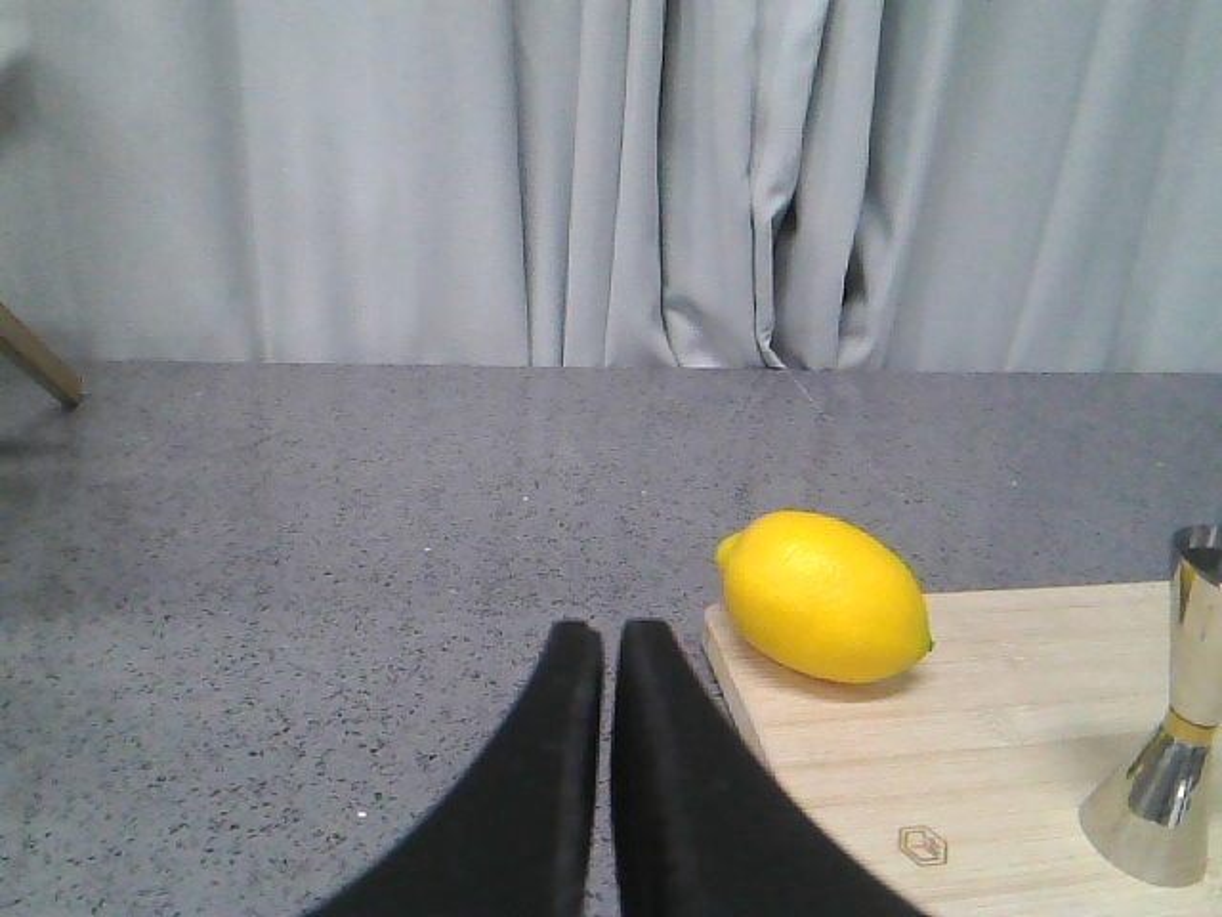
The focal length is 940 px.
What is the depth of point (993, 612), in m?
0.455
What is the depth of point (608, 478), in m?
0.580
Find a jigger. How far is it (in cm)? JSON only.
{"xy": [1179, 767], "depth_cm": 31.4}
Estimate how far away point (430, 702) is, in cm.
39.7
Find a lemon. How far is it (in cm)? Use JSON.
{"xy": [825, 595], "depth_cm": 36.8}
